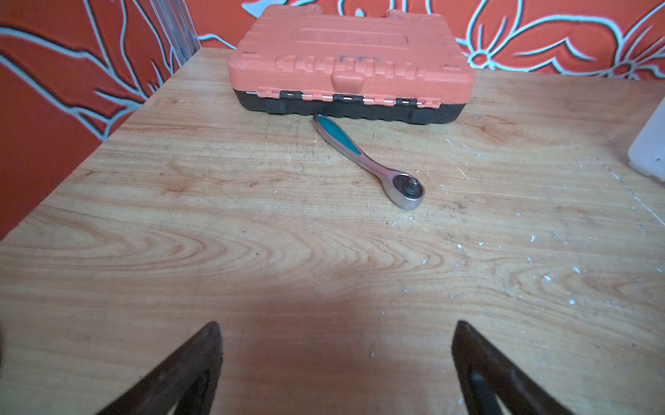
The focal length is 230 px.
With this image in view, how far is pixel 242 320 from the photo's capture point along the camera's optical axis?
15.3 centimetres

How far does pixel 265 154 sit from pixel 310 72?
0.301 ft

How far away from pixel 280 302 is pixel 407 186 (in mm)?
133

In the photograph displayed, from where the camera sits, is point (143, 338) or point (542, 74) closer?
point (143, 338)

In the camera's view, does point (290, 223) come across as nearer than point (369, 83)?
Yes

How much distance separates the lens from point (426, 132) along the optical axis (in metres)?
0.27

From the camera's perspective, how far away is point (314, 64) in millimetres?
240

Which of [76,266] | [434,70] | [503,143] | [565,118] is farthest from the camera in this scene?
[565,118]

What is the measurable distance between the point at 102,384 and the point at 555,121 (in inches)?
18.78

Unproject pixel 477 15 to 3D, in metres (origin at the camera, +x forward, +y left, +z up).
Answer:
(0.349, -0.212, 0.261)

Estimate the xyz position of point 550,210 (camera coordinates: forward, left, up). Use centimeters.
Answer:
(20.9, -19.2, -0.8)

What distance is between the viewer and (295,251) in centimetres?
18.2

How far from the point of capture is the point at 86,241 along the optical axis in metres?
0.18

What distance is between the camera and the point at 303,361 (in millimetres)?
140

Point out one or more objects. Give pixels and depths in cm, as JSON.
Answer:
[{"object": "ratchet", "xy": [370, 166], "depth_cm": 22.5}]

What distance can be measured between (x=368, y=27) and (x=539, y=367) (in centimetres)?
36.0

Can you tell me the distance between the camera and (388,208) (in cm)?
20.7

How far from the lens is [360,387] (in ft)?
0.44
